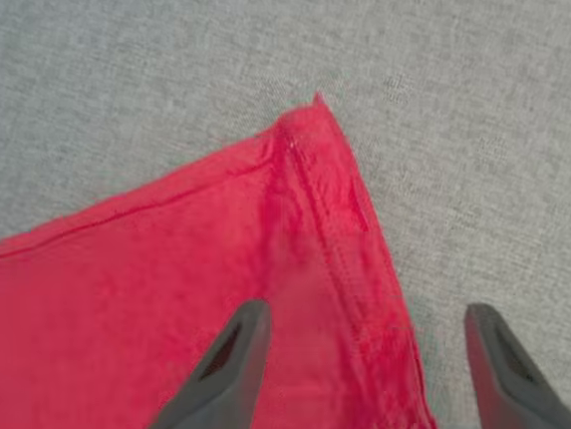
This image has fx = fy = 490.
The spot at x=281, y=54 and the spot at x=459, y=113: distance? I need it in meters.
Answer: I get 0.07 m.
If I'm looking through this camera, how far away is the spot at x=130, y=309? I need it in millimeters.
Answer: Close to 172 mm.
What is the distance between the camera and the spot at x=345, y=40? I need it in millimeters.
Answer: Its depth is about 179 mm.
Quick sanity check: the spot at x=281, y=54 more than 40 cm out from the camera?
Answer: no
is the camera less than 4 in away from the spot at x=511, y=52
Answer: no
